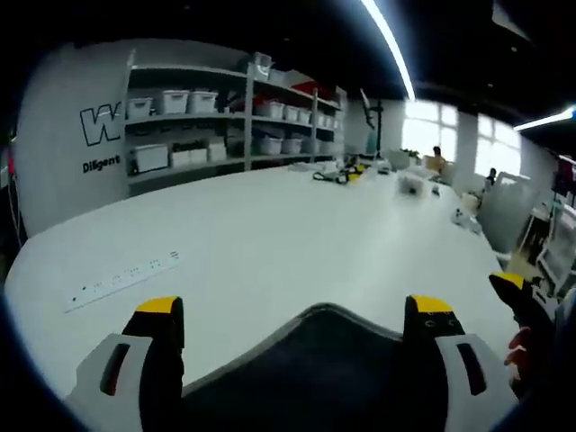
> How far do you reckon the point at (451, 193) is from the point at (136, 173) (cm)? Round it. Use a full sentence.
A straight line from the point at (451, 193) to the point at (136, 173) would be 273 cm long.
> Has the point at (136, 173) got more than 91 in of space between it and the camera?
No.
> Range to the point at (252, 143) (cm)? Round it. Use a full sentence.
The range from the camera to the point at (252, 143) is 289 cm.
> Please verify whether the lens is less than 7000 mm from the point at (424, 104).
Yes.
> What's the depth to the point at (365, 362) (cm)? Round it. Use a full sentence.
Relative to the camera, the point at (365, 362) sits at a depth of 11 cm.
